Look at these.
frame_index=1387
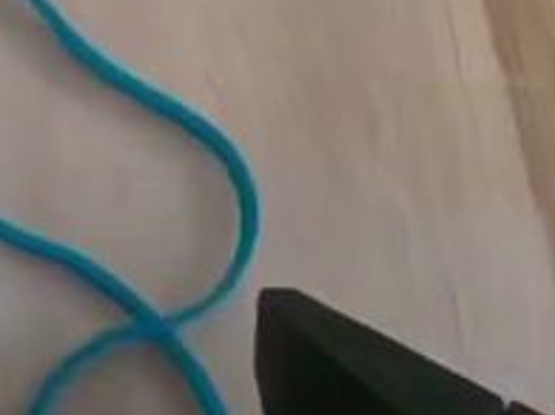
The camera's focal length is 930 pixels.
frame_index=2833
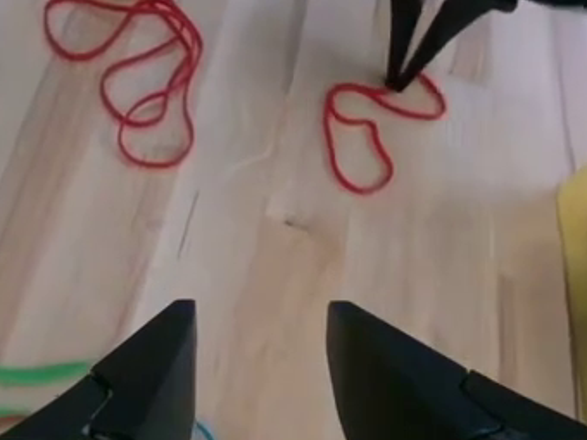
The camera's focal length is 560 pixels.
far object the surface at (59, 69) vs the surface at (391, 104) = surface at (391, 104)
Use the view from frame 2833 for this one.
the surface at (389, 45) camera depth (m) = 0.361
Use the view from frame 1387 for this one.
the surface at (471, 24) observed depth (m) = 0.149
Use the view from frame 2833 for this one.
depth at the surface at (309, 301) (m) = 0.263
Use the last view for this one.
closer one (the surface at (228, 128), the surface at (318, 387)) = surface at (318, 387)
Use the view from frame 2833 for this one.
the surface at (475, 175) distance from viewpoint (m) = 0.340
